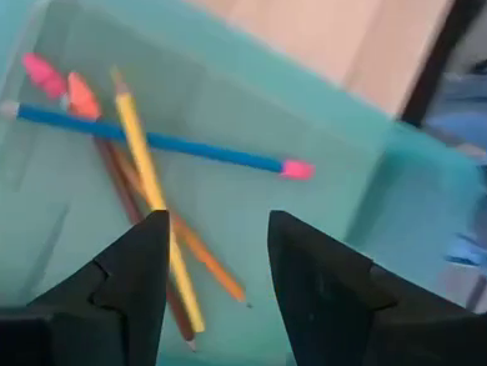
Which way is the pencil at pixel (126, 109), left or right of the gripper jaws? The answer is left.
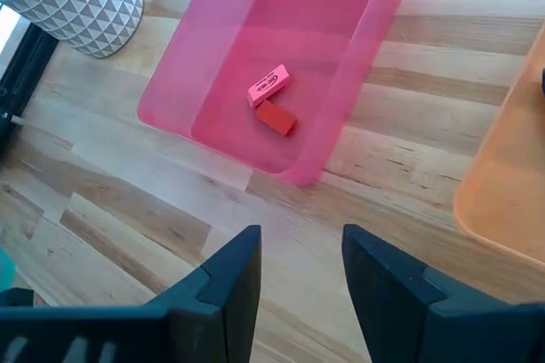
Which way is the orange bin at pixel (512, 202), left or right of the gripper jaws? The answer is right.
